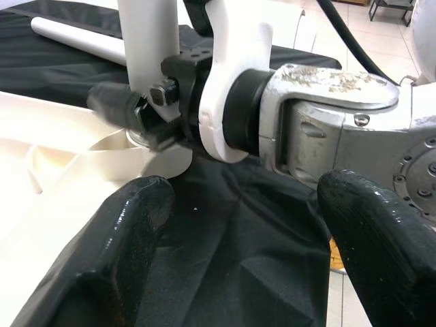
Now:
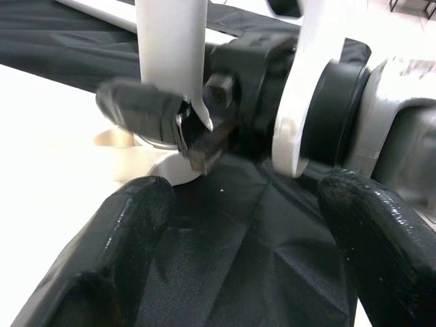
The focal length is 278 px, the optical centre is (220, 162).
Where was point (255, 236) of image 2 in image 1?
[225, 251]
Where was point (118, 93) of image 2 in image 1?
moved
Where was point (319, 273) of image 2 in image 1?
[284, 281]
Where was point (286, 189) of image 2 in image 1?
[256, 204]
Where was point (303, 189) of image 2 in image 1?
[271, 202]
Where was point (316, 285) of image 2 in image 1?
[280, 293]
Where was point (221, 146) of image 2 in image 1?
moved
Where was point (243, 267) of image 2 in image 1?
[213, 280]
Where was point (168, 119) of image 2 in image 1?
moved
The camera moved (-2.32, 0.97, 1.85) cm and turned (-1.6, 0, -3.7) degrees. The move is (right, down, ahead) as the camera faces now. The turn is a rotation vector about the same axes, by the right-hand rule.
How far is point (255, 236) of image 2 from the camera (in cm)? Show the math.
Match in image 1: (225, 251)
Lens distortion: small
With the camera's turn undone = (225, 251) rotated by (1.6, 0, 3.7) degrees = (220, 243)
Shift in x = 220 - 255 = -35 px
Pixels from centre = 220 - 220 = 0 px
Depth = (focal length * move right - pixels from centre * move ahead) / shift = (278 * (-2.32) - 0 * 1.85) / (-35) = (-644.96 - 0) / (-35) = -644.96 / (-35) = 18.4 cm
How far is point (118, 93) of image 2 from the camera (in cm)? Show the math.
Match in image 1: it moved, so can't triangulate
Estimated depth ≈ 11.8 cm
